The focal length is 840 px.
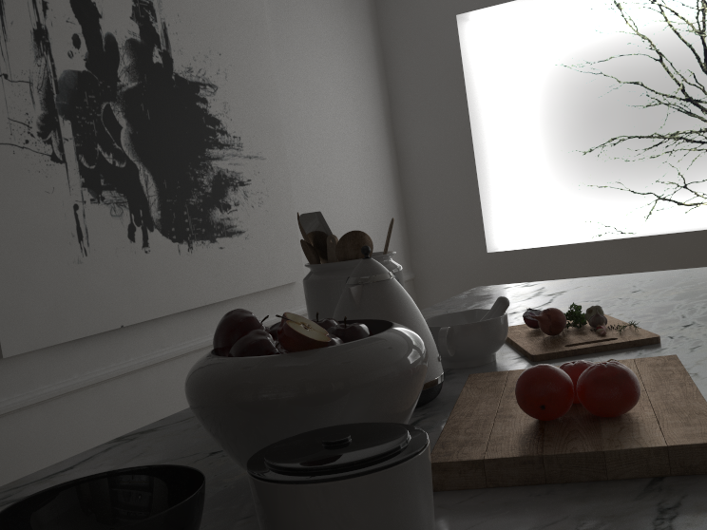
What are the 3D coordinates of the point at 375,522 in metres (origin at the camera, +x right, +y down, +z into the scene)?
(0.02, 0.20, 0.65)

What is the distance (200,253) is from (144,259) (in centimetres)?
28

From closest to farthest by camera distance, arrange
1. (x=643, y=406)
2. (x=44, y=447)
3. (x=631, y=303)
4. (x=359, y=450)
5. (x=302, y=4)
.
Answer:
(x=359, y=450) → (x=643, y=406) → (x=631, y=303) → (x=44, y=447) → (x=302, y=4)

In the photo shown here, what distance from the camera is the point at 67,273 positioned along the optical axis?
256 cm

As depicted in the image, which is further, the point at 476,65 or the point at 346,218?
the point at 476,65

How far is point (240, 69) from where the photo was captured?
11.2 ft

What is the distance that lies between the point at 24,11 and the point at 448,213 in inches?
101

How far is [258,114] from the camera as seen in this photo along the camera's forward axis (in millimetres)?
3498

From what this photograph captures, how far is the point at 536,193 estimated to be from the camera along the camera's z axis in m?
4.73

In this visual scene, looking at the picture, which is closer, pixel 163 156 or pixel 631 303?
pixel 631 303

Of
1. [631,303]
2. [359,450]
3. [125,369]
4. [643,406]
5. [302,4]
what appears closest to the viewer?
[359,450]

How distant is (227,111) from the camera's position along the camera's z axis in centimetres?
332

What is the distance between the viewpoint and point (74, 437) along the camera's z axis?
258 cm

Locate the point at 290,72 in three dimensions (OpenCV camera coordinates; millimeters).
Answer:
(-282, -864, 3811)

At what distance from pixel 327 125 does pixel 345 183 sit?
0.98ft

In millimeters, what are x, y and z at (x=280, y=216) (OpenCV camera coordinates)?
(-305, -206, 3567)

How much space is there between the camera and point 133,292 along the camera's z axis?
2.79 metres

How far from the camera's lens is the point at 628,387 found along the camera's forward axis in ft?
2.88

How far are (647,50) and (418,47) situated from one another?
120 cm

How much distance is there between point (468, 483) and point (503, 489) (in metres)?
0.04

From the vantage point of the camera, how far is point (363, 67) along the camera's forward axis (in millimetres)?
4428

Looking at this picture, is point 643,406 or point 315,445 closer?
point 315,445

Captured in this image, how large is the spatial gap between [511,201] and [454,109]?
2.23 ft
